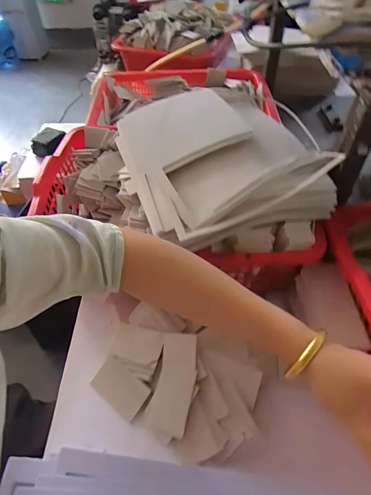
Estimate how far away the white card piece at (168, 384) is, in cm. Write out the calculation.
Opposite edges: (184, 333), (158, 441)
True size: about 16.3 cm
Size in the image = sqrt((184 - 158)^2 + (441 - 333)^2) = 111 px
Focal length: about 340 px
Distance = focal length * true size / size in the image = 340 * 16.3 / 111 = 49.9 cm
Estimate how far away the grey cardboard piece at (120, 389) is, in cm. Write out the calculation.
Opposite edges: (99, 369), (142, 407)
True size: about 8.9 cm
Size in the image = sqrt((142 - 99)^2 + (407 - 369)^2) = 57 px
Distance = focal length * true size / size in the image = 340 * 8.9 / 57 = 53.1 cm
